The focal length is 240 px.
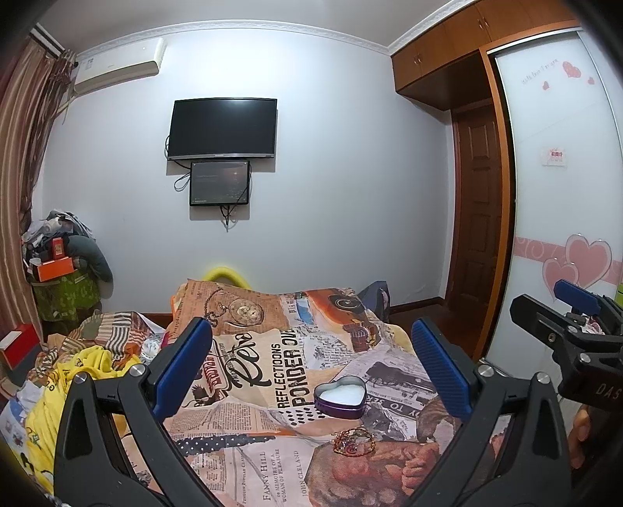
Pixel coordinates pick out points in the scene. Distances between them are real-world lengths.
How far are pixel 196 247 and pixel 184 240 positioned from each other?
101mm

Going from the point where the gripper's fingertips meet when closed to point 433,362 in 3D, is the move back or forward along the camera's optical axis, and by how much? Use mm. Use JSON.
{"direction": "back", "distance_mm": 46}

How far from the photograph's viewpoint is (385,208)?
6.142 feet

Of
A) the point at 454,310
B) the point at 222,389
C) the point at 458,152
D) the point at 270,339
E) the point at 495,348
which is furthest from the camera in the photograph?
the point at 454,310

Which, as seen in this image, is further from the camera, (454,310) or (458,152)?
(454,310)

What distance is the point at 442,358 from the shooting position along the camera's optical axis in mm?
78

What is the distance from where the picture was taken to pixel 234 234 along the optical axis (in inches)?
61.37

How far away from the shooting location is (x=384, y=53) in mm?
1607

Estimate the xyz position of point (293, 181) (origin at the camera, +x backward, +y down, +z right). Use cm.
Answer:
(-161.4, -48.4, -13.2)

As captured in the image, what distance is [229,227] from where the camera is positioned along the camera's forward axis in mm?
1540

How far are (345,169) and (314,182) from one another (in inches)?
10.44

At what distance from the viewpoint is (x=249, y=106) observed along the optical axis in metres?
1.359

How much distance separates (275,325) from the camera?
78.0 cm

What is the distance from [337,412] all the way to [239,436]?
0.174 meters

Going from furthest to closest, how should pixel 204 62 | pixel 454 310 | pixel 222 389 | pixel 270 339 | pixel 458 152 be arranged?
pixel 454 310 → pixel 458 152 → pixel 204 62 → pixel 270 339 → pixel 222 389

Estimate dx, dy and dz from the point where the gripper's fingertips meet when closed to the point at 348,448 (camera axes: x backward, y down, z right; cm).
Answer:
(-14.4, 26.9, 5.6)

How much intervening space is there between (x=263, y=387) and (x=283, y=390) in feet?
0.140

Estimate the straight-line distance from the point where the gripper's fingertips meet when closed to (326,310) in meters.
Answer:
0.837

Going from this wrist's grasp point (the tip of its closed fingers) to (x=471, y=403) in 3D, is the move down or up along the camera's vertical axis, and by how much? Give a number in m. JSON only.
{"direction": "down", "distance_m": 0.017}

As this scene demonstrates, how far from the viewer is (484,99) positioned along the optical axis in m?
1.380

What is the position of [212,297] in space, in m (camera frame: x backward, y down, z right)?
(-0.803, 0.166, -0.362)

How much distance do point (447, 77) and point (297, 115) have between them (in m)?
1.219

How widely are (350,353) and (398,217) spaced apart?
5.172 feet

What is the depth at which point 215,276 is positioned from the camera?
5.005 feet

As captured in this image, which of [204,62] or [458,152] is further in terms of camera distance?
[458,152]

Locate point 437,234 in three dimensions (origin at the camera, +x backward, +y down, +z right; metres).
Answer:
(-2.114, -0.164, 1.226)

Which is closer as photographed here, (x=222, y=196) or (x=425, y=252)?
(x=222, y=196)
